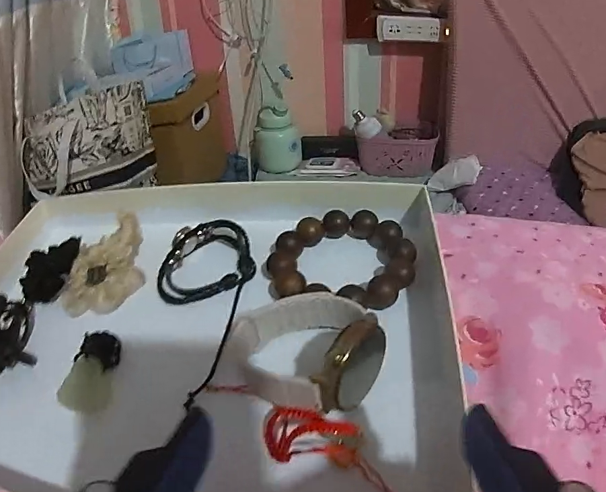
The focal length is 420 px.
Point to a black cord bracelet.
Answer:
[206,261]

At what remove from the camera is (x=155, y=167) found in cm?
75.6

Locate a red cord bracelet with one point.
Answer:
(311, 435)

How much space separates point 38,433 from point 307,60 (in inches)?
37.10

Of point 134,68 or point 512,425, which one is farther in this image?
point 134,68

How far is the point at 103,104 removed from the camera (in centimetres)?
61.5

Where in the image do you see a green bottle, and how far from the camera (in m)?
[277, 143], 0.971 m

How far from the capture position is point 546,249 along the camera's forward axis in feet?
0.844

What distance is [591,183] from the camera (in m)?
0.726

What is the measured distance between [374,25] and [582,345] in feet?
2.908

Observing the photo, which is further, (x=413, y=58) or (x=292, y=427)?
(x=413, y=58)

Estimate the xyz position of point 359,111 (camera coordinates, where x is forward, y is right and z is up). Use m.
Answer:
(0.924, 0.126, 0.314)

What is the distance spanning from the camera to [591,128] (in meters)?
0.771

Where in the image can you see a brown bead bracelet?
(342, 259)

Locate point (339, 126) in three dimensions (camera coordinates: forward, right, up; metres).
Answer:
(1.032, 0.089, 0.308)

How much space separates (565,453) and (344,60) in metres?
0.952

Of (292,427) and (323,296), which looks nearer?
(292,427)

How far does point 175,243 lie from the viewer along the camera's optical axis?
0.888 feet

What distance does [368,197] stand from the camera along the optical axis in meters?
0.286

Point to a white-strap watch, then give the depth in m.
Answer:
[334, 361], 0.163 m

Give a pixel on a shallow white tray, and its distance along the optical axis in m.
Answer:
(452, 395), 0.162 m

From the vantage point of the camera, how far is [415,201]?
0.914ft

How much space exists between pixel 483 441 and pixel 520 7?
941 mm
